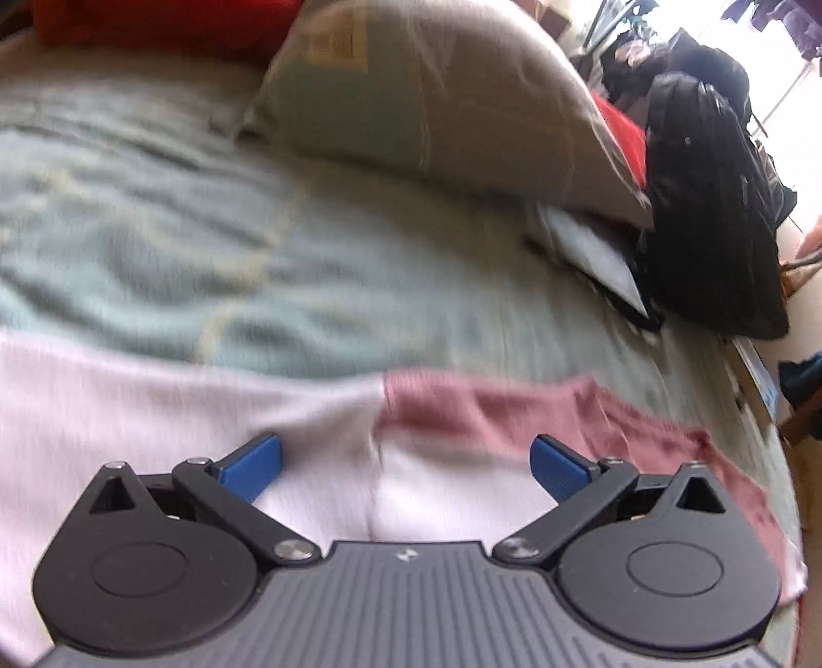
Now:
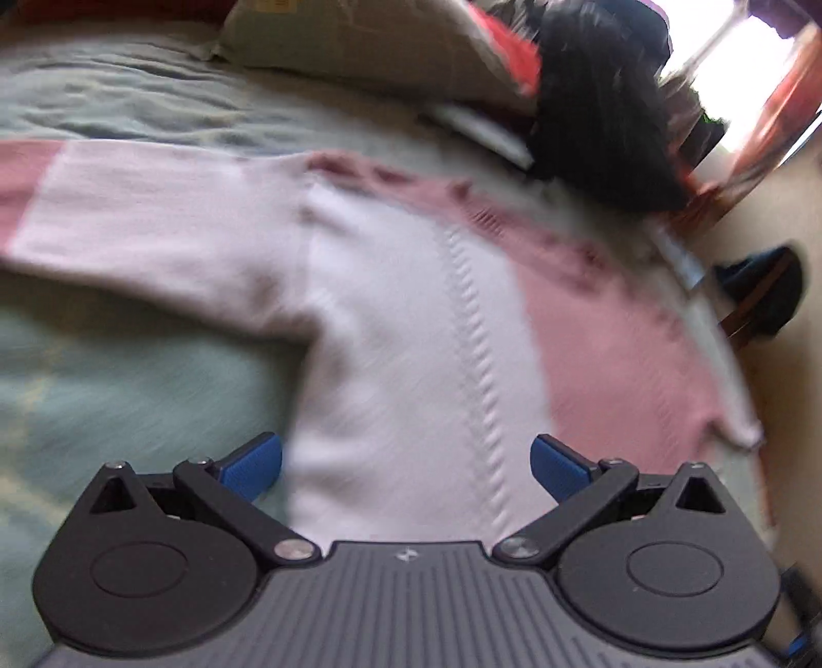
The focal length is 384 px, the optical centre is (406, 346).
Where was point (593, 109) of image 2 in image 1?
[718, 232]
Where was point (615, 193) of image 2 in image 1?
[718, 322]
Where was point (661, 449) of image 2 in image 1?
out of view
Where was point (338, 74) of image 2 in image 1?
[422, 168]
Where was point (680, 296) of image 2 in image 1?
[761, 434]
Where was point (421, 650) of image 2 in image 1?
on the gripper
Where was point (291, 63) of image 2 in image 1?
[357, 148]
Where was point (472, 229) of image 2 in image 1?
hidden
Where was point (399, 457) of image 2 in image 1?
out of view
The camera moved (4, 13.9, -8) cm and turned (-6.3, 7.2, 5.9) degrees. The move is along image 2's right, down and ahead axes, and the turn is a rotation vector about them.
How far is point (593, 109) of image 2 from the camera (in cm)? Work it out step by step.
Same point in image 1: (718, 232)
Lens distortion: too large to triangulate
Depth by eye: about 44.1 cm
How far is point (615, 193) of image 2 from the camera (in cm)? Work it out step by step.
Same point in image 1: (718, 322)
Lens distortion: too large to triangulate
Depth by eye: about 57.3 cm
